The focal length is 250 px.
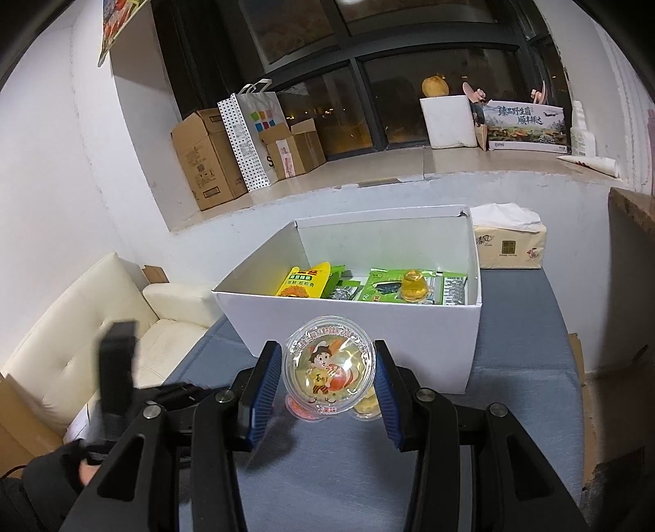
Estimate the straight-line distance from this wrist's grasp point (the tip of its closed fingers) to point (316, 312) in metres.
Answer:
0.09

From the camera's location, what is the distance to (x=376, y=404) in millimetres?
224

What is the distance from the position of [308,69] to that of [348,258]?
0.91 metres

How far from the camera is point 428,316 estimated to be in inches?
6.54

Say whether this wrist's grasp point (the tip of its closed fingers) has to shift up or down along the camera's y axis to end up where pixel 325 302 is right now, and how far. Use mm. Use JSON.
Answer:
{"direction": "up", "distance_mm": 21}

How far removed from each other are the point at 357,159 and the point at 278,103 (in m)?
0.48

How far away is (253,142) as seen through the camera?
794 mm

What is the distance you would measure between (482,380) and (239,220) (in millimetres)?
681

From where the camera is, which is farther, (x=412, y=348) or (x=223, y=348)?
(x=223, y=348)

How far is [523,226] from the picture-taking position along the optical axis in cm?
27.4

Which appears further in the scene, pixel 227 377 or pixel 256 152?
pixel 256 152

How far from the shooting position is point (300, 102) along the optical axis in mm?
907

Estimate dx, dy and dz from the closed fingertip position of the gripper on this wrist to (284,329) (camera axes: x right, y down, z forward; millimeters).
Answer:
(-41, 11, 127)

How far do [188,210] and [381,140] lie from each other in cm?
85.2

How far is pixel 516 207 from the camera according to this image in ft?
0.92

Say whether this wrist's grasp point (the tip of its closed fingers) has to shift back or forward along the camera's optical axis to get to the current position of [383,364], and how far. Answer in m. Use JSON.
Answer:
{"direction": "back", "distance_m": 0.030}

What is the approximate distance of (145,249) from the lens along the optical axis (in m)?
1.02

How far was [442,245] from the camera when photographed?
333 mm

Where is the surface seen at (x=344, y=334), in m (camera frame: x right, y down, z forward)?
(0.010, 0.025, 0.120)

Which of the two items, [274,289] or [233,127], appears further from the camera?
[233,127]

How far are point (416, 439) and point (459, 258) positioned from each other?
0.33 m

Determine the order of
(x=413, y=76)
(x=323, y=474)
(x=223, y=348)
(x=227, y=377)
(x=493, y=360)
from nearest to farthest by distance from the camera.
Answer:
(x=323, y=474), (x=493, y=360), (x=227, y=377), (x=223, y=348), (x=413, y=76)

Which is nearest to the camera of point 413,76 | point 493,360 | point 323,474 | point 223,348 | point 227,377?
point 323,474

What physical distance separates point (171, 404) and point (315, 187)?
53.4cm

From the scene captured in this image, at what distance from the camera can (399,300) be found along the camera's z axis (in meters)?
0.33

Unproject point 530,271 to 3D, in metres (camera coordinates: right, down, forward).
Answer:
(0.335, -0.018, 0.303)

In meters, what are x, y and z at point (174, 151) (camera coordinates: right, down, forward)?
(-0.625, -0.556, 0.822)
